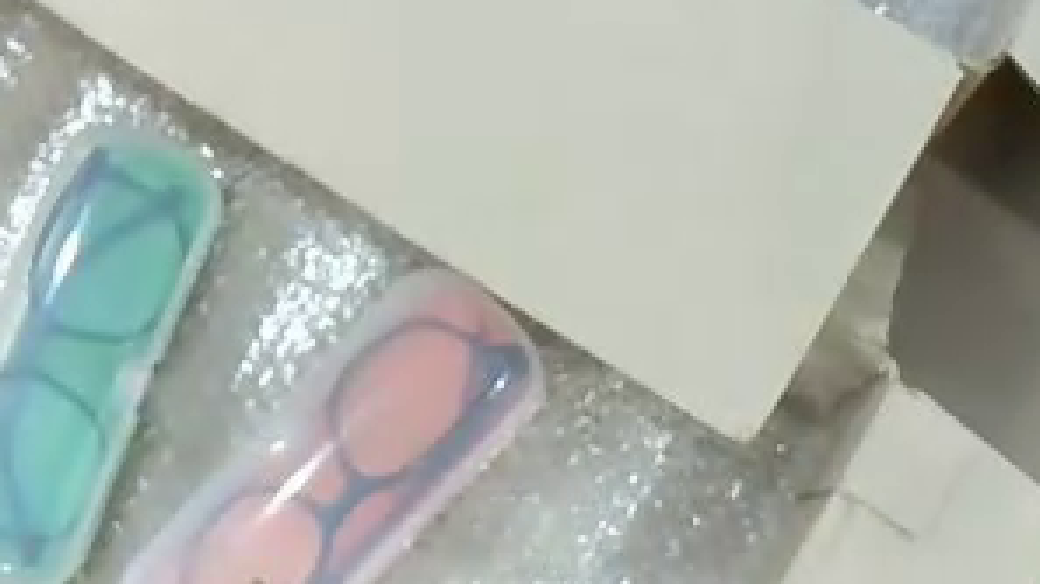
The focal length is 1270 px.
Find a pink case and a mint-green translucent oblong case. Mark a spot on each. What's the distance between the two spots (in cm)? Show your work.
Pink case: pixel (432, 379), depth ≈ 42.7 cm
Mint-green translucent oblong case: pixel (113, 257), depth ≈ 41.0 cm
Difference in the image plane ≈ 11.7 cm
Depth difference = 42.7 − 41.0 = 1.7 cm
Straight-line distance = √(difference in the image plane² + depth difference²) = √(11.7² + 1.7²) = 11.8 cm
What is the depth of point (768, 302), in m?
0.341
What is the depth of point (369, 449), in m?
0.420
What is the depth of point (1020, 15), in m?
0.350
